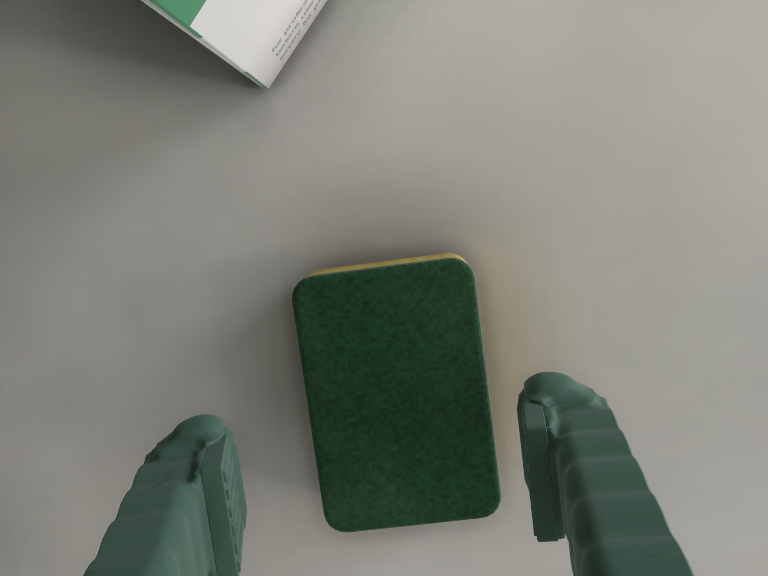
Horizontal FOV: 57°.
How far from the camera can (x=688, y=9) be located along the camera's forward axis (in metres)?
0.262

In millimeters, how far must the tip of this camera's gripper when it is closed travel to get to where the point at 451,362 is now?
44

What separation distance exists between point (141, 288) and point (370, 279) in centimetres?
10.0

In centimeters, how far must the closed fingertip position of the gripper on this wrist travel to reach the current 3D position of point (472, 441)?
4.1

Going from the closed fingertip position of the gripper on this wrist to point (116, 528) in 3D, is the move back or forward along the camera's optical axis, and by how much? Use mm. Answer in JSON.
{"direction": "back", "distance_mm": 65}

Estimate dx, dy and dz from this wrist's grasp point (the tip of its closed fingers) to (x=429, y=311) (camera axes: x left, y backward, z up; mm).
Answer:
(-17, -20, 46)

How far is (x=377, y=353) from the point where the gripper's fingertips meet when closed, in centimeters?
3.9

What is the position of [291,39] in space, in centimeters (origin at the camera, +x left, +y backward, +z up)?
(3.4, -25.9, 9.1)

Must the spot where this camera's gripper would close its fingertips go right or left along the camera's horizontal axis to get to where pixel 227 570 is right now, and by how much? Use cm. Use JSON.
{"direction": "left", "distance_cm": 4.2}

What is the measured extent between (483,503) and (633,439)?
0.071 m

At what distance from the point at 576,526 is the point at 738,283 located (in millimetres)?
172

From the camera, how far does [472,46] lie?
0.878ft

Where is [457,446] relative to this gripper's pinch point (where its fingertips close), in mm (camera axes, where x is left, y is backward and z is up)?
(-27, -25, -2)

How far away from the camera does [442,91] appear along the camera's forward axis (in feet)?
0.886

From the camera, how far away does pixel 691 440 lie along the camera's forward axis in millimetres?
281

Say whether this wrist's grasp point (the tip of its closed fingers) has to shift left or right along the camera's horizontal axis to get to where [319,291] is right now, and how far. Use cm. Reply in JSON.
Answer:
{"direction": "left", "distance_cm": 2.2}

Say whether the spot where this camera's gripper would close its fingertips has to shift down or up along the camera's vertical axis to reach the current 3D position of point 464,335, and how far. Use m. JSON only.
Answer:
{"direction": "up", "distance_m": 0.038}

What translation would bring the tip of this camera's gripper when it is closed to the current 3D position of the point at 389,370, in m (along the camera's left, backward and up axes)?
(-0.003, -0.023, 0.026)

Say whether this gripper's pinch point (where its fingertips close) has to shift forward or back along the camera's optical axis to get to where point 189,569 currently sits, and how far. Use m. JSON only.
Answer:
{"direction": "back", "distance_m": 0.066}

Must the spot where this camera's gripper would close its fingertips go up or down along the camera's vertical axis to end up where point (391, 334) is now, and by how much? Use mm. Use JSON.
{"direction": "up", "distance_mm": 38}
